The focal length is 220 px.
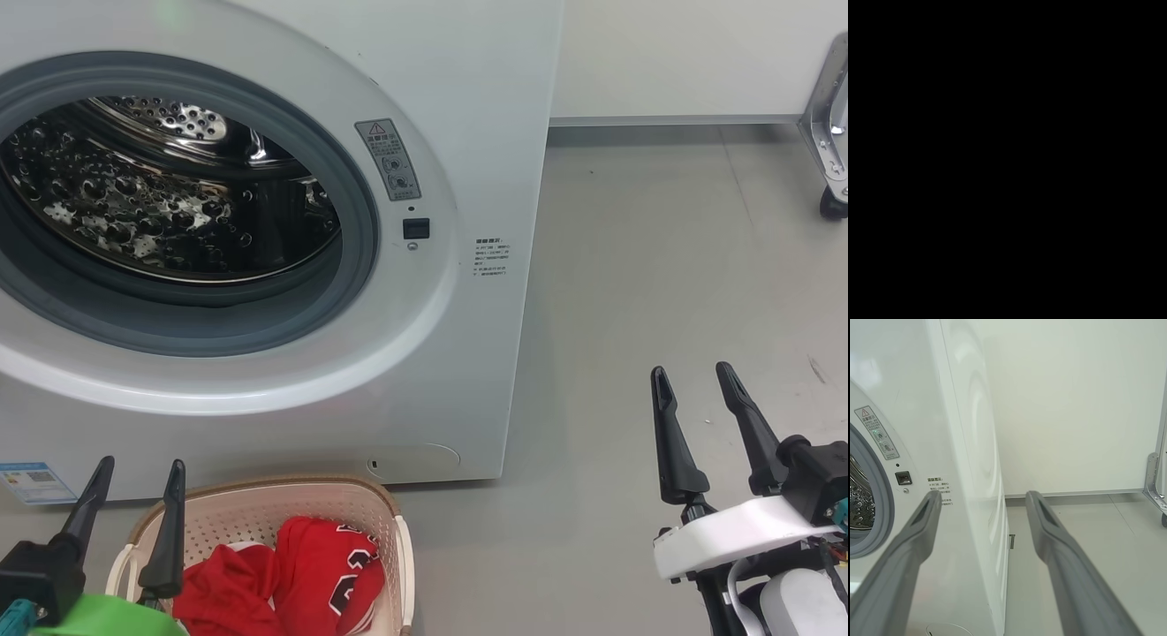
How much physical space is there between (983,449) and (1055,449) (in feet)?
1.82

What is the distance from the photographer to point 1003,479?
3.348 ft

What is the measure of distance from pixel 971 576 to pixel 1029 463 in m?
0.67

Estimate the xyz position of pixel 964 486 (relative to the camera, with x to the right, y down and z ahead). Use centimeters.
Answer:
(-6.5, 1.2, 30.8)

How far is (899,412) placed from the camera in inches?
10.42

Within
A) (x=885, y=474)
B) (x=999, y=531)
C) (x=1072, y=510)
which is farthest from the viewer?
(x=1072, y=510)

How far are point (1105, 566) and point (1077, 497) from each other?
1.443ft

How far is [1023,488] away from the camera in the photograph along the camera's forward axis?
103.4cm

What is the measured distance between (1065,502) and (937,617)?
2.729 feet

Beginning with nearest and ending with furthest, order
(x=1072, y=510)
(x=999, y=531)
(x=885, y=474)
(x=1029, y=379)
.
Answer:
(x=885, y=474)
(x=999, y=531)
(x=1029, y=379)
(x=1072, y=510)

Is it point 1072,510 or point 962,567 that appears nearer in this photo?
point 962,567

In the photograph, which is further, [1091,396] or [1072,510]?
[1072,510]

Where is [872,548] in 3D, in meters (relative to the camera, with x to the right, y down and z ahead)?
(-0.265, 0.138, 0.375)

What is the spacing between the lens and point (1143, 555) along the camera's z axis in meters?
0.79

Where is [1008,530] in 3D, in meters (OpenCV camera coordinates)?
(-0.005, 0.231, 0.944)

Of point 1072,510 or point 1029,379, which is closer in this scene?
point 1029,379

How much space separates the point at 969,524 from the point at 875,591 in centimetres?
28.1

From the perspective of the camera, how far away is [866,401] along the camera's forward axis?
0.901ft

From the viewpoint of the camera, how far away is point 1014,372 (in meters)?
0.84

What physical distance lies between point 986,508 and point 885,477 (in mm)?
205

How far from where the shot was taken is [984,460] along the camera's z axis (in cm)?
46.9

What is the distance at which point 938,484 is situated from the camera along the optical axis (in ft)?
0.99

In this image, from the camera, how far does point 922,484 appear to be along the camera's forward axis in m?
0.30
